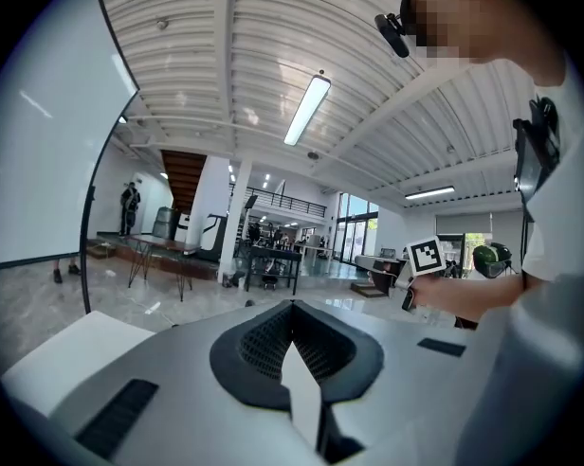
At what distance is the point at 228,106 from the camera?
1.517 metres

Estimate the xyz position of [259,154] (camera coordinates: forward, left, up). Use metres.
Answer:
(2.931, 0.735, 1.766)

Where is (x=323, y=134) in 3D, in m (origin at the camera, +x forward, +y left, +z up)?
(2.119, -0.545, 1.673)

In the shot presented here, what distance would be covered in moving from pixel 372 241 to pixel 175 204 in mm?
7257

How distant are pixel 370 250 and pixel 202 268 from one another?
18.157 ft

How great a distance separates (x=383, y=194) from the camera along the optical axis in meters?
3.779

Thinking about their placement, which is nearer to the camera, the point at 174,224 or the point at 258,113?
the point at 258,113

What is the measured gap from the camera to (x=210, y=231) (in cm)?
300.0

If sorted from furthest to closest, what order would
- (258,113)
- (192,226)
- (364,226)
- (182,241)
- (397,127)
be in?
1. (364,226)
2. (182,241)
3. (192,226)
4. (258,113)
5. (397,127)

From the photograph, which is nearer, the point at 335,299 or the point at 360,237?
the point at 335,299

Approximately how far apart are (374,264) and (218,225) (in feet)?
10.893

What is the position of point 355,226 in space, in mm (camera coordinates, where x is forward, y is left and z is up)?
(5412, -2547, 240)

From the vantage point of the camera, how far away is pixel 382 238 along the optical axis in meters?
5.061

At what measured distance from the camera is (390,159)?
2293 millimetres

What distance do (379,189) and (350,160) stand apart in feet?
5.078

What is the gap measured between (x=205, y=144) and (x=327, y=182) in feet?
9.881

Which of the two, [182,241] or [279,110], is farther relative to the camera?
[182,241]

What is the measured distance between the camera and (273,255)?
8.993ft

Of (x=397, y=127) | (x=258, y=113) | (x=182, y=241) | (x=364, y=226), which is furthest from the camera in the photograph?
(x=364, y=226)

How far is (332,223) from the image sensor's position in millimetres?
5591

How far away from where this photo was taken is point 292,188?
548.2 cm

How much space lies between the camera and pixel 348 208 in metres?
5.541

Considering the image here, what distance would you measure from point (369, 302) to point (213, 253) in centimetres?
373.1
